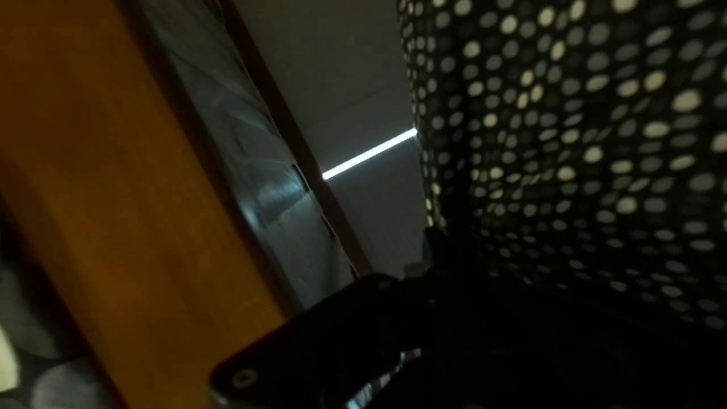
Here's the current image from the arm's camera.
In this image, the depth of pixel (396, 48) is roughly 1.24 m.
